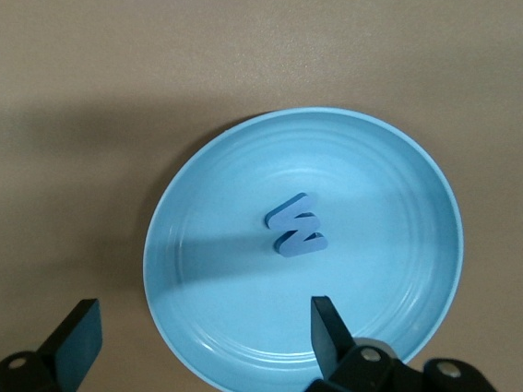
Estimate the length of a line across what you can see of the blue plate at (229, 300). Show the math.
True size ~ 19.2 cm
Edge pixels: (146, 291), (455, 203)
Size in the image = sqrt((455 - 146)**2 + (291 - 203)**2) = 321 px
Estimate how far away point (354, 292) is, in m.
0.244
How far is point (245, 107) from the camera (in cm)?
21.9
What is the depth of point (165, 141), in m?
0.220
